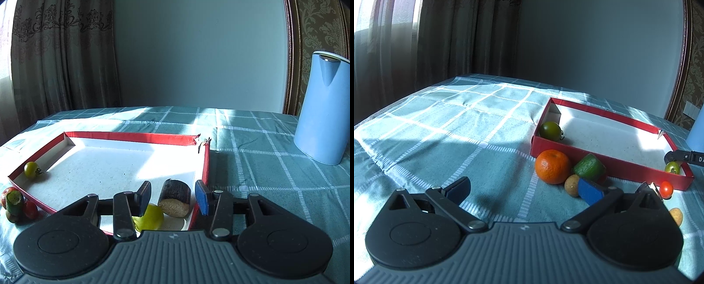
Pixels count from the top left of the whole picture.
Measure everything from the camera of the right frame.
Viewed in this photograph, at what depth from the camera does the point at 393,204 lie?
64mm

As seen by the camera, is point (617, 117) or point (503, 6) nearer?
point (617, 117)

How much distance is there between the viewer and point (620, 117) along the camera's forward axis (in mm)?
339

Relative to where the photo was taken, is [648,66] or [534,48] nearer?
[648,66]

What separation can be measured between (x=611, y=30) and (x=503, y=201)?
1204 millimetres

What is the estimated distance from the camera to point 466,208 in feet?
0.47

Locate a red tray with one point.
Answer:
(605, 163)

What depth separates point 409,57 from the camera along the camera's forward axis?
57.4cm

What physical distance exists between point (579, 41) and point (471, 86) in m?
0.90

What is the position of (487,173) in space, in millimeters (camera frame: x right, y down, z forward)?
(-44, 42, 189)

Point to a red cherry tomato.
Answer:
(666, 189)

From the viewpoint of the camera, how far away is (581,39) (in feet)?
3.11

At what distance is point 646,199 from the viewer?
7.6cm

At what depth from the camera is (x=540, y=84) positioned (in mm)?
613

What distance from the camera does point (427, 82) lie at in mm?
734

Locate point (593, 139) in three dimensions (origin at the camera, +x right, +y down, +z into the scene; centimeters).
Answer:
(12.8, 0.2, 28.8)

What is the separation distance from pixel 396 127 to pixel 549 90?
1.542 ft

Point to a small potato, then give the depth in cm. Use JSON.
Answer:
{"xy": [572, 185], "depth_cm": 16.7}

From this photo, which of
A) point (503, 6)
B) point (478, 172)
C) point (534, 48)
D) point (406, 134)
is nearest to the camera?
point (478, 172)

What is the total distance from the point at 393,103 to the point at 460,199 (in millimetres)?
408
